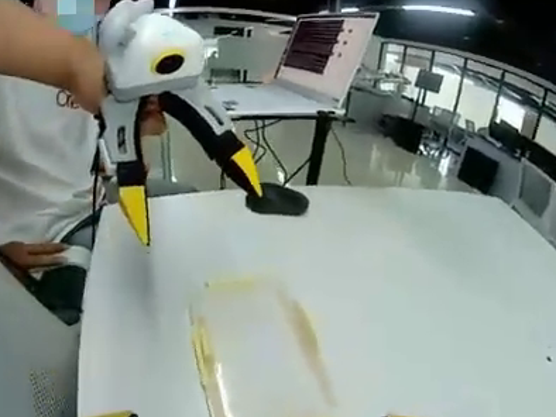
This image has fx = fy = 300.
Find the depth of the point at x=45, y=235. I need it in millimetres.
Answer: approximately 466 millimetres
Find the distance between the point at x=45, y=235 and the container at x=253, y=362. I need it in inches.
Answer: approximately 20.0 inches
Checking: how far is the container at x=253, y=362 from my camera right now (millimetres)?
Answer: approximately 238 millimetres
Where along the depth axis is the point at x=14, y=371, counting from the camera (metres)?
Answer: approximately 0.138 metres
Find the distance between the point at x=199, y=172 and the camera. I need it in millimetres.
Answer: approximately 2142 millimetres
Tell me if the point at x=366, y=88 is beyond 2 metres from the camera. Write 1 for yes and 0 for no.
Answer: 1
